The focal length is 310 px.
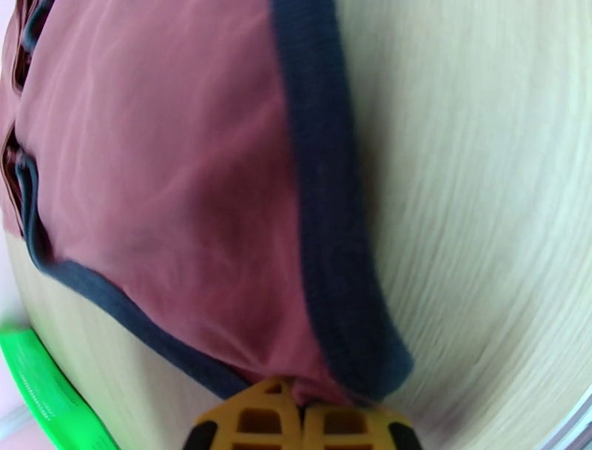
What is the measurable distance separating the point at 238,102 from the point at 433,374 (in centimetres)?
8.6

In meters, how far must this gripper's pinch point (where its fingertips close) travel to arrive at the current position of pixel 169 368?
0.078

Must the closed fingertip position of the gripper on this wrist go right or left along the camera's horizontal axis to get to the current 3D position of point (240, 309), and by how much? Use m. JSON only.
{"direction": "left", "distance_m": 0.020}

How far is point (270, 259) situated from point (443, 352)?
5.1 cm

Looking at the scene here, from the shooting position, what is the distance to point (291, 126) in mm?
66

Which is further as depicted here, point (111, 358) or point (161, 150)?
point (111, 358)

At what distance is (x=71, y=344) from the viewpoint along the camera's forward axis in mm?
224

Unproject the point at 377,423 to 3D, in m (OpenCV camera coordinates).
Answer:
(0.018, 0.045, 0.061)

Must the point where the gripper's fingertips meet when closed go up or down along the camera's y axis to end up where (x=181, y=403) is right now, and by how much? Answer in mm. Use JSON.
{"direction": "down", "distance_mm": 43}

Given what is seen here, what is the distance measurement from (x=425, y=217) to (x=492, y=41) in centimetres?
4.3

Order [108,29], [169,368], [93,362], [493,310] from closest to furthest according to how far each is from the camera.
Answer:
[493,310]
[108,29]
[169,368]
[93,362]

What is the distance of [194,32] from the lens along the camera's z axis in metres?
0.069

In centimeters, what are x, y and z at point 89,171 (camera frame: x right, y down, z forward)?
(-9.4, -2.7, 11.1)

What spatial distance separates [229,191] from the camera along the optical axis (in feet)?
0.253

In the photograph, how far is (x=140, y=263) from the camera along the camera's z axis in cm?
10.6

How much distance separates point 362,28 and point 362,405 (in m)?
0.090

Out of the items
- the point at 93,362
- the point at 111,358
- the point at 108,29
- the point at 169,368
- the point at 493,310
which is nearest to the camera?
the point at 493,310

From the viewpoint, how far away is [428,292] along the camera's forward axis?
0.219 ft

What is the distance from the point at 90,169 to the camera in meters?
0.110

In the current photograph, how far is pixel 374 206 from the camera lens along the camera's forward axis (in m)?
0.067

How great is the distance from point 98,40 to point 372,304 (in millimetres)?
145

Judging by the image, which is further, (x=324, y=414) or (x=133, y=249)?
(x=133, y=249)

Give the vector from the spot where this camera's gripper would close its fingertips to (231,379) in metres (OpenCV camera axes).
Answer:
(-0.028, 0.005, 0.011)

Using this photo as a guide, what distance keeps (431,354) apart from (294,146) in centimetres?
6.1

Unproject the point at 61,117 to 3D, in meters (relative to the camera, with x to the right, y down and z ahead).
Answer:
(-0.131, -0.062, 0.119)

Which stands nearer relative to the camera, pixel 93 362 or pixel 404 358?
pixel 404 358

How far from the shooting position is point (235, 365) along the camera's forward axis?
95 mm
